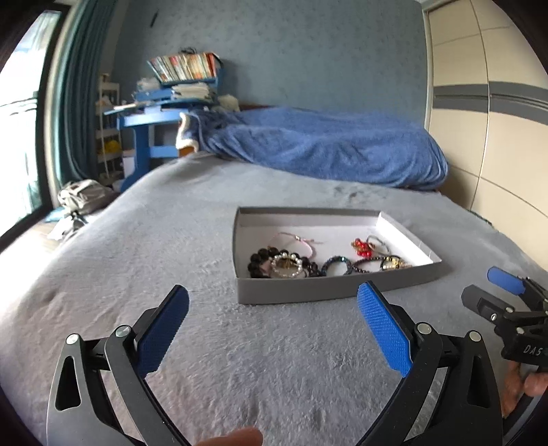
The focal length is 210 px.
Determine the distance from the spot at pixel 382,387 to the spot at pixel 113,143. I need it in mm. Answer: 2313 millimetres
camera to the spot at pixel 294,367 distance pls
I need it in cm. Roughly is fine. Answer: 15 centimetres
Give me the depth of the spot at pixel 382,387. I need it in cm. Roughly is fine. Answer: 12 centimetres
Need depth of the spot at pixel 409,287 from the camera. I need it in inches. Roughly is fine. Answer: 10 inches
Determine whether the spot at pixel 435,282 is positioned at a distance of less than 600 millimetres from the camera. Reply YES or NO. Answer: YES
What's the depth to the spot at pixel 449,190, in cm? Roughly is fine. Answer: 128 centimetres
